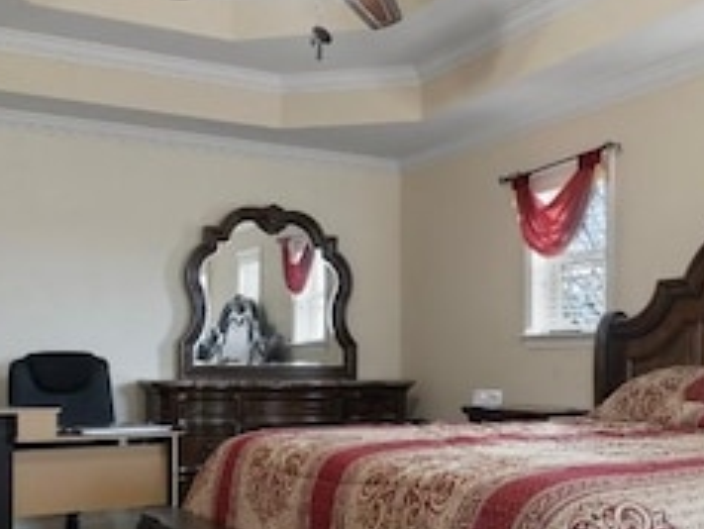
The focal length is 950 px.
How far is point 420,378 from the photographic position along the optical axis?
652 centimetres

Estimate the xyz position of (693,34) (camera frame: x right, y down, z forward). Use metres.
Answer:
(1.51, -1.01, 4.24)

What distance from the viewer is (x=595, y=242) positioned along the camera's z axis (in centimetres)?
520

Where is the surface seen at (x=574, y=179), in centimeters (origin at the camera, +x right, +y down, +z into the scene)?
(121, -45, 515)

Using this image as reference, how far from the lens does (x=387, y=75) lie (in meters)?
5.84

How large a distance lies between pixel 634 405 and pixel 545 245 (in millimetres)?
1486

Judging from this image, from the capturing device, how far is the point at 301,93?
5970 mm

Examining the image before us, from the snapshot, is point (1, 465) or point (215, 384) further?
point (215, 384)

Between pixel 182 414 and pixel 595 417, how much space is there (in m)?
2.56

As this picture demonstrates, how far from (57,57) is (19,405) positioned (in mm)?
1920

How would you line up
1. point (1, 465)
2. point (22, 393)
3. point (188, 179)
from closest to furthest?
1. point (1, 465)
2. point (22, 393)
3. point (188, 179)

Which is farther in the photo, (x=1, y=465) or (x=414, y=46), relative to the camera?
(x=414, y=46)

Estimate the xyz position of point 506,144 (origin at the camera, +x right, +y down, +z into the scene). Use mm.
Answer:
(958, -727, 5895)

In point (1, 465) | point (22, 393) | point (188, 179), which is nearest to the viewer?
point (1, 465)

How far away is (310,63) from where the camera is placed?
18.8 ft

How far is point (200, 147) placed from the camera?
6.21 meters

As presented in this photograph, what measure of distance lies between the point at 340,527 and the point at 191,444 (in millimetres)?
3106

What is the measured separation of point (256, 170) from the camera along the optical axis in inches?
252

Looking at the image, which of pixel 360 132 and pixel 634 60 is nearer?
pixel 634 60

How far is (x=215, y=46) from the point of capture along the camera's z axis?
5360 mm

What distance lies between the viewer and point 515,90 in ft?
16.8

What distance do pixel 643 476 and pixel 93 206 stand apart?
14.4ft

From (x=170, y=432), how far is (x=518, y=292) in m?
2.19
